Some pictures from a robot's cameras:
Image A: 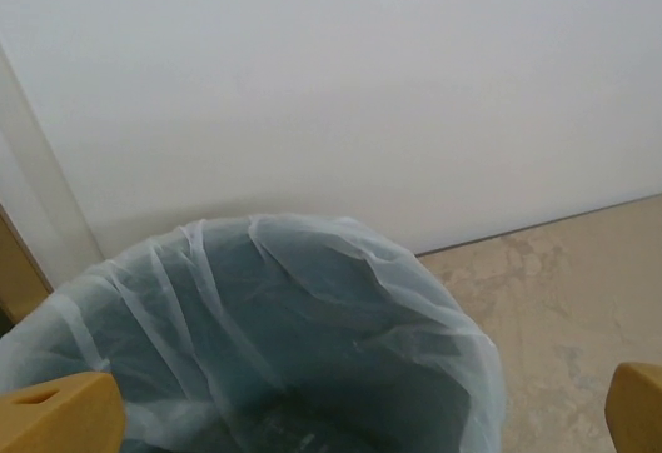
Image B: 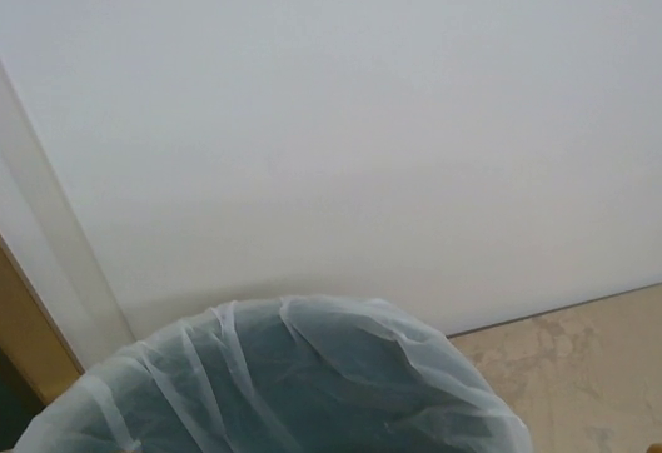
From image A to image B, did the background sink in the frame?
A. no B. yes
B
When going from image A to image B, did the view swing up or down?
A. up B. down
A
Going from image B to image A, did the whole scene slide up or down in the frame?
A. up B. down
A
